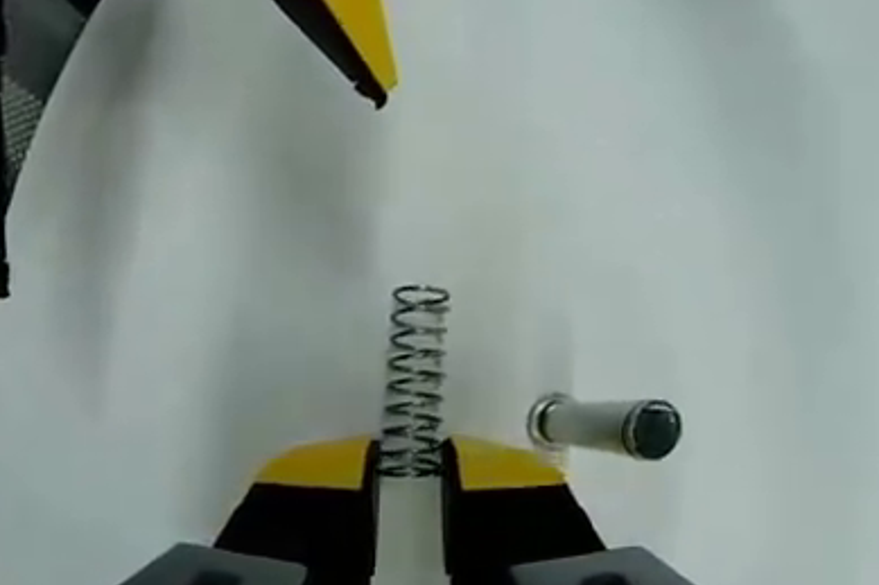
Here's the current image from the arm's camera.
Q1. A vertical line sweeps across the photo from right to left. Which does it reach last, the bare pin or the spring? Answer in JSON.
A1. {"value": "the spring"}

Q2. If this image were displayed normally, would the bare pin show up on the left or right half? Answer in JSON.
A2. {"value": "right"}

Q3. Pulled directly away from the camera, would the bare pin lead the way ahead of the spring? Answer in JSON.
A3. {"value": "no"}

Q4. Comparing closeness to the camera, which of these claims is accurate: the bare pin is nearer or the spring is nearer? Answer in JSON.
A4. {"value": "the bare pin is nearer"}

